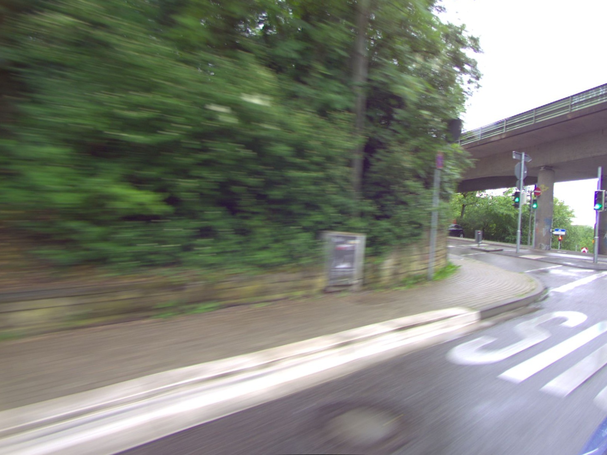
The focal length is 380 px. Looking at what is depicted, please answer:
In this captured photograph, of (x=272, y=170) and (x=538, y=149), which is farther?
(x=538, y=149)

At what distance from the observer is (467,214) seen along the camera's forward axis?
144 feet

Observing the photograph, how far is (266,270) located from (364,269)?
2.24m

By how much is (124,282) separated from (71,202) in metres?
1.14

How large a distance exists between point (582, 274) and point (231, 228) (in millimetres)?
11835

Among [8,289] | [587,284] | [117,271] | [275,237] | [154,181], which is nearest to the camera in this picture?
[8,289]

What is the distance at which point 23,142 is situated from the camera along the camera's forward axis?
513 cm

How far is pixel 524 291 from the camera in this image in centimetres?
749

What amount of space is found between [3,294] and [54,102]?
7.42 ft

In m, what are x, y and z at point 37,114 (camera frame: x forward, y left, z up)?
(4.77, 3.25, 1.34)

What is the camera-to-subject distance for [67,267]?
4.85m

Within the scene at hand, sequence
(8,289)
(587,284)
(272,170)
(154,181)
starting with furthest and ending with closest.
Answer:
1. (587,284)
2. (272,170)
3. (154,181)
4. (8,289)

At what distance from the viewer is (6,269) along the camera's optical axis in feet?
15.0

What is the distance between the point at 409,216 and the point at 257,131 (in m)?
4.24

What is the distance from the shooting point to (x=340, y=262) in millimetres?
6841

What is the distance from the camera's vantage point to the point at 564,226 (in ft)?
164

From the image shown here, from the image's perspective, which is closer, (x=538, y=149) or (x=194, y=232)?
(x=194, y=232)

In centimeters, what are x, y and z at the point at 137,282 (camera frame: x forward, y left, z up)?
(483, 207, -67)

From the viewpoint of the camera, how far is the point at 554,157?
23.9 m

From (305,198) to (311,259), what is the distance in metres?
1.02

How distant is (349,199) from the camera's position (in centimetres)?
717

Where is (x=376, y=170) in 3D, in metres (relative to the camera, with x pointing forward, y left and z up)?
(8.54, -1.67, 1.25)

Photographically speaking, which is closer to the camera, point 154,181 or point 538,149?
point 154,181
